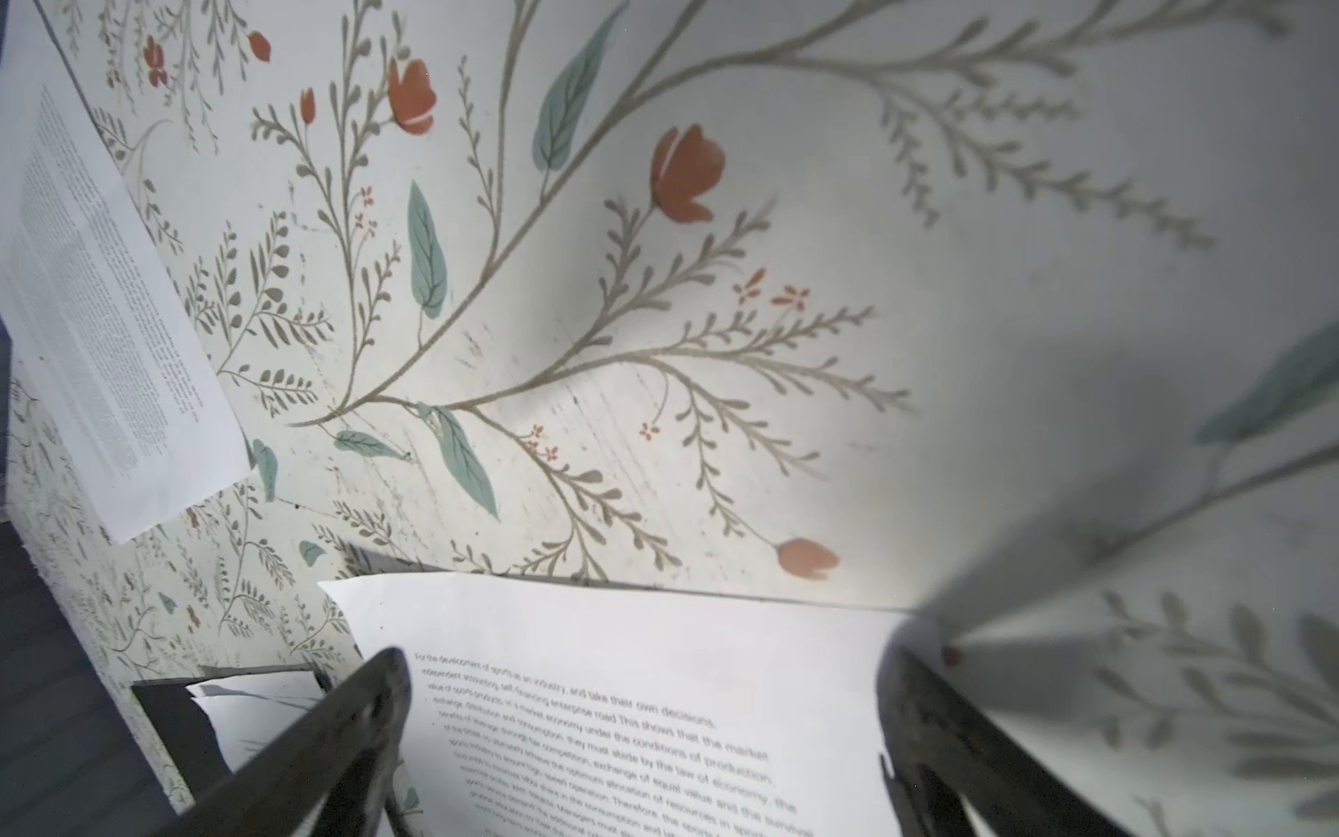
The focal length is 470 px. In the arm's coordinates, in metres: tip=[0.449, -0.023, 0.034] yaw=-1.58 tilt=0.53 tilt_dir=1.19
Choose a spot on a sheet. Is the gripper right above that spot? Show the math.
Sheet: pixel (109, 350)
Where the gripper would land: (688, 604)
Error right in the picture ≈ -0.345 m
Error up in the picture ≈ 0.032 m
Picture right, in the arm's axes = (cos(yaw), sin(yaw)) = (cos(-1.58), sin(-1.58)) = (-0.009, -1.000)
Picture up, in the arm's axes = (-sin(yaw), cos(yaw)) = (1.000, -0.009)
Move = error right × picture right + error up × picture up = -0.345 × (-0.009, -1.000) + 0.032 × (1.000, -0.009) = (0.035, 0.345) m
New position = tip + move = (0.449, -0.023) + (0.035, 0.345) = (0.484, 0.322) m
Length of the move = √(0.035² + 0.345²) = 0.347 m
Lined up (within 0.02 m)? 0.347 ≥ 0.02, so no
